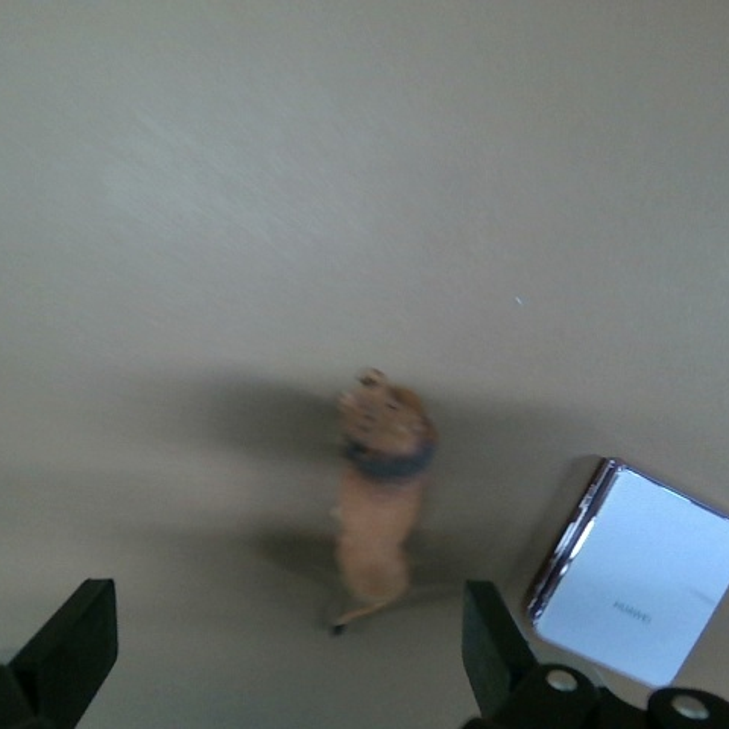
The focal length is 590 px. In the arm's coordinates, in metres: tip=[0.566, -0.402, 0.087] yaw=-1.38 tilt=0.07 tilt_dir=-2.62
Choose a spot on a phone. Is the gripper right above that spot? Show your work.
Phone: pixel (640, 568)
Where the gripper would land: (299, 477)
Error right in the picture ≈ 0.150 m
Error up in the picture ≈ -0.042 m
Picture right, in the arm's axes = (cos(yaw), sin(yaw)) = (cos(-1.38), sin(-1.38)) = (0.190, -0.982)
Picture up, in the arm's axes = (-sin(yaw), cos(yaw)) = (0.982, 0.190)
Move = error right × picture right + error up × picture up = 0.150 × (0.190, -0.982) + (-0.042) × (0.982, 0.190) = (-0.013, -0.155) m
New position = tip + move = (0.566, -0.402) + (-0.013, -0.155) = (0.553, -0.557) m
Length of the move = √((-0.013)² + (-0.155)²) = 0.156 m
Lined up (within 0.02 m)? 0.156 ≥ 0.02, so no
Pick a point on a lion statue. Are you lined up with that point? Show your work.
Lion statue: pixel (381, 495)
Where the gripper would land: (299, 477)
Error right in the picture ≈ 0.030 m
Error up in the picture ≈ 0.013 m (measured parallel to the ground, though from here the point appears below the landing spot)
Picture right, in the arm's axes = (cos(yaw), sin(yaw)) = (cos(-1.38), sin(-1.38)) = (0.190, -0.982)
Picture up, in the arm's axes = (-sin(yaw), cos(yaw)) = (0.982, 0.190)
Move = error right × picture right + error up × picture up = 0.030 × (0.190, -0.982) + 0.013 × (0.982, 0.190) = (0.018, -0.027) m
New position = tip + move = (0.566, -0.402) + (0.018, -0.027) = (0.584, -0.429) m
Length of the move = √(0.018² + (-0.027)²) = 0.032 m
Lined up (within 0.02 m)? 0.032 ≥ 0.02, so no
